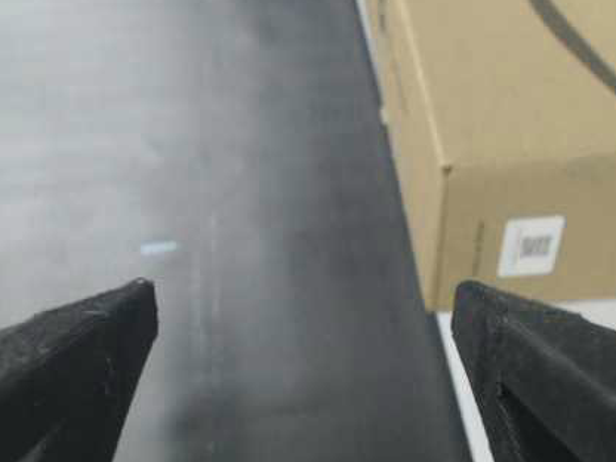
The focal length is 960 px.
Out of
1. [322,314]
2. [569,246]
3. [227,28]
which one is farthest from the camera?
[227,28]

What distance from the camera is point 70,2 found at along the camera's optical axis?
0.63 m

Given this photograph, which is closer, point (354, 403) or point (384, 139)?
point (354, 403)

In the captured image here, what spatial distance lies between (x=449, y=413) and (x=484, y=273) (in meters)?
0.08

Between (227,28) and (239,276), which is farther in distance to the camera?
(227,28)

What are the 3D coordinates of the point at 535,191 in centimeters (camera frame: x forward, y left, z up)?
(32.3, -7.6, 1.3)

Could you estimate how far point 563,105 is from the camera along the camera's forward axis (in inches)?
13.15

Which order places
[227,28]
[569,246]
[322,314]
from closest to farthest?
1. [569,246]
2. [322,314]
3. [227,28]

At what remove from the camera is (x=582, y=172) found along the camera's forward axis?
0.32m

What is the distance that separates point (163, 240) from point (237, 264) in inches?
1.65

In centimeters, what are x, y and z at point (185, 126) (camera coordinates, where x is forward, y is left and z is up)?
(54.0, 6.8, 5.8)

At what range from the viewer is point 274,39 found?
1.940 feet

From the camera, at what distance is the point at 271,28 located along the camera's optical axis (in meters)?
0.60

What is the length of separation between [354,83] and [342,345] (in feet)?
0.61

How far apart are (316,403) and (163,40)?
28.3cm

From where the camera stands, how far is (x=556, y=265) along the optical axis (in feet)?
1.14

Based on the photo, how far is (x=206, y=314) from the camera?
1.464 feet

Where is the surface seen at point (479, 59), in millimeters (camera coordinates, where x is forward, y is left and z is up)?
(353, -62, 62)

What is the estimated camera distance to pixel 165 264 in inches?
18.47

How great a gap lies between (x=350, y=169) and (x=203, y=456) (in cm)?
18.2

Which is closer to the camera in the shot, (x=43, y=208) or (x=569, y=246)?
(x=569, y=246)

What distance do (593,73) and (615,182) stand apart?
45 millimetres

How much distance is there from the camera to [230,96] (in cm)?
55.6
